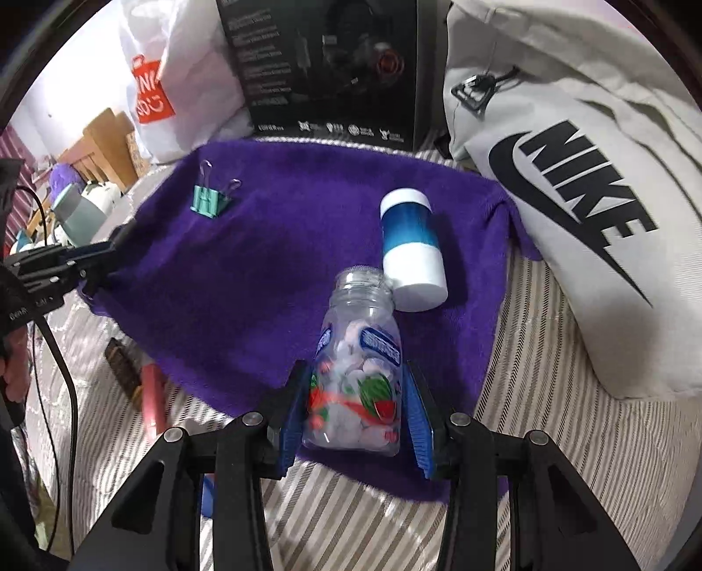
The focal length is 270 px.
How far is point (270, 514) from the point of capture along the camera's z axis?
11.6 centimetres

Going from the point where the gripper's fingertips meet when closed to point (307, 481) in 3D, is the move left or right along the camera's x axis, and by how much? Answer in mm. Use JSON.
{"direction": "left", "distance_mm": 29}

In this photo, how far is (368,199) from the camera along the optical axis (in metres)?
0.21

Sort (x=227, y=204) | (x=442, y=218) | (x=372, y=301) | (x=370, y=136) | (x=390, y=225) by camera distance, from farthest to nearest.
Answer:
(x=370, y=136)
(x=227, y=204)
(x=442, y=218)
(x=390, y=225)
(x=372, y=301)

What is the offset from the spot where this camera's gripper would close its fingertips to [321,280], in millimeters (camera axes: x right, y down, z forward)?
(-25, -49, 51)

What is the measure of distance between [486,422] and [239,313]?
174mm

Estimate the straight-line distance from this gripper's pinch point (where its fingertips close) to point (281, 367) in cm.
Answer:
5.4

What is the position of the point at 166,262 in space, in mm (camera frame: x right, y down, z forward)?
(-179, -34, 206)

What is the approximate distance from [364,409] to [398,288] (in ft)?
0.23

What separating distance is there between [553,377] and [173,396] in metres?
0.26

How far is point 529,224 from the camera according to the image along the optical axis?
152 mm

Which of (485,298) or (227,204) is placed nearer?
(485,298)

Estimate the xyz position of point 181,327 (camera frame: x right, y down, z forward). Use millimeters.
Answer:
(-133, 22, 173)

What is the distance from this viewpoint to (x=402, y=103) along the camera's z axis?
203 millimetres

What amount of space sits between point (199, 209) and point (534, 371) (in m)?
0.31

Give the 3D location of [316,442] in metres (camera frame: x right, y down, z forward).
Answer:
(-0.015, 0.053, 0.089)

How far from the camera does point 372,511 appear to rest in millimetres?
115

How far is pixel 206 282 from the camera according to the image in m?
0.19

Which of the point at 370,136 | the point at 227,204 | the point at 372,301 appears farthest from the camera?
the point at 370,136

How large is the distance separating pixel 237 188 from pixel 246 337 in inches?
6.49

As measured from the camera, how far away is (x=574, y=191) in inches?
4.18

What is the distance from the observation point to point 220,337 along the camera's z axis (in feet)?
0.55

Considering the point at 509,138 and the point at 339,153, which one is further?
the point at 339,153

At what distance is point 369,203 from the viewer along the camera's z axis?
20.9cm

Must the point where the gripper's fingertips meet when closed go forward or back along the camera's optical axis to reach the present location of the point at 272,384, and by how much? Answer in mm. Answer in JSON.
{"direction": "forward", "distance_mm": 21}

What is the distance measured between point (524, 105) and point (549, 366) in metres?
0.18

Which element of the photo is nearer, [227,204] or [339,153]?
[339,153]
